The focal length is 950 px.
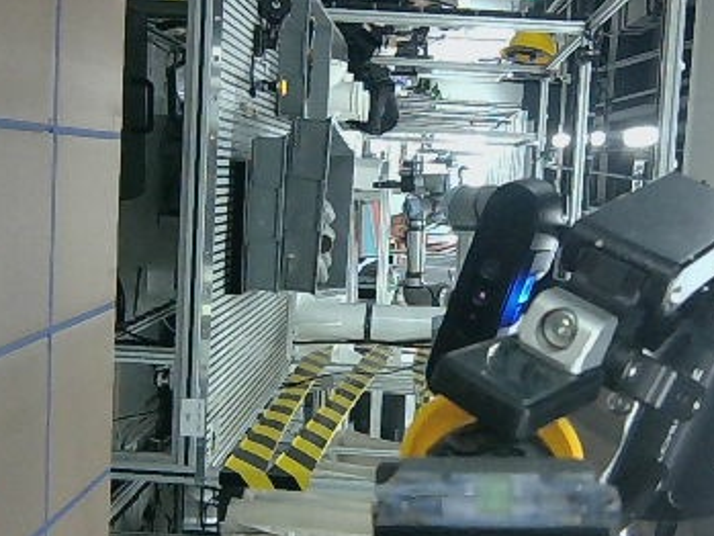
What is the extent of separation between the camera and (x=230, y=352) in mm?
2212

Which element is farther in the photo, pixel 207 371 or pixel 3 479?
pixel 207 371

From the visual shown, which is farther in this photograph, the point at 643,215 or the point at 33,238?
the point at 33,238

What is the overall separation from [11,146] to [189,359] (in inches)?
38.72

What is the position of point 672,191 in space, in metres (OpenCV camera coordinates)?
(0.083, -0.020, 0.245)

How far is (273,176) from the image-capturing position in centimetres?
224.0

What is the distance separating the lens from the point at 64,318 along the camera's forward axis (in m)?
1.20

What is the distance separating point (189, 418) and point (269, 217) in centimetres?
51.6

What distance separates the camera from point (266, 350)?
270.3 cm

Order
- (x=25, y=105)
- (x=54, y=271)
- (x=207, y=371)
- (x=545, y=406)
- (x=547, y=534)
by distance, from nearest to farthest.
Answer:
1. (x=547, y=534)
2. (x=545, y=406)
3. (x=25, y=105)
4. (x=54, y=271)
5. (x=207, y=371)

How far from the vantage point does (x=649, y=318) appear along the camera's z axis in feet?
0.73

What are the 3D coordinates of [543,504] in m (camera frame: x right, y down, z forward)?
(0.034, 0.043, 0.172)

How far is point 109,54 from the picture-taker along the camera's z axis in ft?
4.24

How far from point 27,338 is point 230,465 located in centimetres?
101.2

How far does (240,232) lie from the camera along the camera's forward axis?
2217 millimetres

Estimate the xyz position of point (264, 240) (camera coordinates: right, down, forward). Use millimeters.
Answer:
(-214, -65, 2225)

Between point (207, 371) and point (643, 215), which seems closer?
point (643, 215)

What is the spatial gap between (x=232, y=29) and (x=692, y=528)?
5.932 ft

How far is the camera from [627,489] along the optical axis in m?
0.25

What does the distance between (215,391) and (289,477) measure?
251 millimetres

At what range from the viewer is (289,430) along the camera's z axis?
2.41m

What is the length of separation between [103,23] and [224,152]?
2.547 feet

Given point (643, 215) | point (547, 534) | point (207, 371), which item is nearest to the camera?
point (547, 534)
